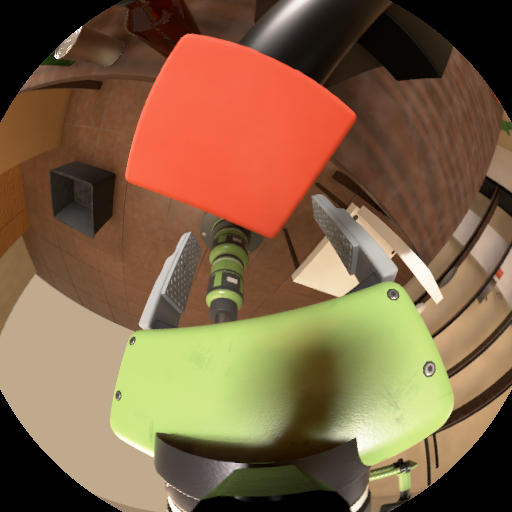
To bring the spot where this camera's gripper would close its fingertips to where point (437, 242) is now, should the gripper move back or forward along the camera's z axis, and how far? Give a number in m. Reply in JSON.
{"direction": "forward", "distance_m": 0.166}

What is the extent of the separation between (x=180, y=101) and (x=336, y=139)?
0.111 ft

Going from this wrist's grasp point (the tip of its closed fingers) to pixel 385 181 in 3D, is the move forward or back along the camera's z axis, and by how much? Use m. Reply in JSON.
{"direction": "forward", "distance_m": 0.077}

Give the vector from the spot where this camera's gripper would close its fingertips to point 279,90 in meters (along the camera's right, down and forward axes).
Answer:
(0.008, -0.005, -0.121)

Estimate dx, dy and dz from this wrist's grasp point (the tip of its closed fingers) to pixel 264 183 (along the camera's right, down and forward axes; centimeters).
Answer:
(0.5, 1.1, -10.8)

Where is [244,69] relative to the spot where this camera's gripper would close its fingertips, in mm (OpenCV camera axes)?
(1, -9, -124)

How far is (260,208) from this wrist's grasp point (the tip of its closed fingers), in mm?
105

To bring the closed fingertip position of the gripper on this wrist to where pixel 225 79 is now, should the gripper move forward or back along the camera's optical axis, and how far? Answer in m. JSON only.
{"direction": "back", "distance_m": 0.123}

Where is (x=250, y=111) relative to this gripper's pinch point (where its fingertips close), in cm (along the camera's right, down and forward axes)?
(0.2, -0.1, -11.8)

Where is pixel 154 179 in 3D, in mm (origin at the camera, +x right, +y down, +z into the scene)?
(-24, -18, 33)

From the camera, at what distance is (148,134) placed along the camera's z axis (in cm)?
2.6

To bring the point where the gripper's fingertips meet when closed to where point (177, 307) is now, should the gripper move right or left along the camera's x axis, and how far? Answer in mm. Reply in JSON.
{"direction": "left", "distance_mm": 47}

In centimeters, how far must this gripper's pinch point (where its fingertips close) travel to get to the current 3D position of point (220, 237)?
77.0

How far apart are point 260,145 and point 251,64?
19mm

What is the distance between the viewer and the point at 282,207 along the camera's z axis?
40 millimetres

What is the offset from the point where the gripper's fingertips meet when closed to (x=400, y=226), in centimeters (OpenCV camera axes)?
(31.1, -3.6, 13.4)

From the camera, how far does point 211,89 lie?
0.86 inches

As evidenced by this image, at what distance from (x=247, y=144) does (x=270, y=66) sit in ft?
0.06

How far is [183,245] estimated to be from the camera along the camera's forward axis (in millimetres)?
128

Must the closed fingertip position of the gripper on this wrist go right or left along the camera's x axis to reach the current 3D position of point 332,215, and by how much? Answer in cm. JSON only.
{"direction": "right", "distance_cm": 5.1}
